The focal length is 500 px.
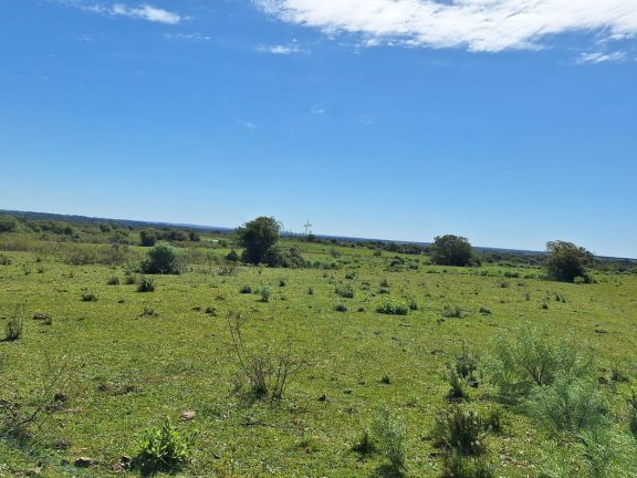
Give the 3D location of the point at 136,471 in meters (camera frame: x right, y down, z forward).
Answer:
(-2.55, 3.27, 6.86)

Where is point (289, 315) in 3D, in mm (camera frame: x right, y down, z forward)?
(-1336, 3468, 22396)

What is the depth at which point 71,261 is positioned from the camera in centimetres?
4275

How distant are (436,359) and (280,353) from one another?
4.99m

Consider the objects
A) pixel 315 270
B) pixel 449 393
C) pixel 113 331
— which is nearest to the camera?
pixel 449 393

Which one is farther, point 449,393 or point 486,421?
point 449,393

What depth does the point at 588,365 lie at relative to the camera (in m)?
11.6

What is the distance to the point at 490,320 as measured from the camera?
25.5 meters

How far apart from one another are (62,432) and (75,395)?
2000mm

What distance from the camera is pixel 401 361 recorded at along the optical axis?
50.4 feet

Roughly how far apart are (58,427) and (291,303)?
18440 millimetres

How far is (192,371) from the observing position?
12418 millimetres

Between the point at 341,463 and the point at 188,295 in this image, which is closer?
the point at 341,463

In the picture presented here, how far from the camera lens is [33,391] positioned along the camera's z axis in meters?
9.86

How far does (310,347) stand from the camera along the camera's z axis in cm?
1621

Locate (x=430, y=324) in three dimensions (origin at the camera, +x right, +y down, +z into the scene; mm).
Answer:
(5078, 3907, 22992)

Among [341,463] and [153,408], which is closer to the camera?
[341,463]

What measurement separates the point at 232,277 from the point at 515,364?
30.9m

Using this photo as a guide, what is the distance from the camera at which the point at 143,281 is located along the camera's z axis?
91.7 ft

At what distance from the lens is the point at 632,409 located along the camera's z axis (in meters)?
10.5

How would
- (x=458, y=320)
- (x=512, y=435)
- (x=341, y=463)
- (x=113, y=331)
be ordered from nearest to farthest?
(x=341, y=463) < (x=512, y=435) < (x=113, y=331) < (x=458, y=320)

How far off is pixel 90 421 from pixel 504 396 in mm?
8996

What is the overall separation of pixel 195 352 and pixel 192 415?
5434 mm
